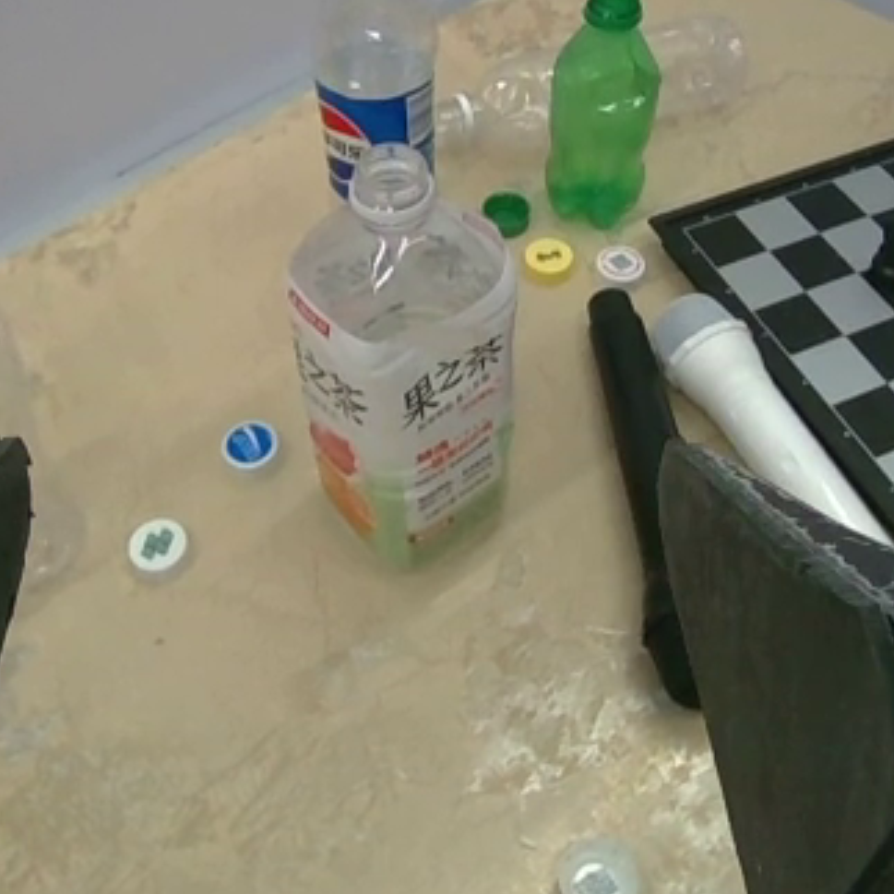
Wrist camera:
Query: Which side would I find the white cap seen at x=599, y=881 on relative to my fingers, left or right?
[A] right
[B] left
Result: A
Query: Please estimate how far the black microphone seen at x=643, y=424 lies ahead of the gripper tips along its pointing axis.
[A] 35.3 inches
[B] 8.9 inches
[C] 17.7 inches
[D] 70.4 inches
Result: B
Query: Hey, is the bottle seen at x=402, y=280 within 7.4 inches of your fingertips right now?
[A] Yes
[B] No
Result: B
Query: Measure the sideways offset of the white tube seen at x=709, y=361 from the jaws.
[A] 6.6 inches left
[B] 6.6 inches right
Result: B
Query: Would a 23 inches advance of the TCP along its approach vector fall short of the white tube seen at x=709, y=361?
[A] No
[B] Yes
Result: A
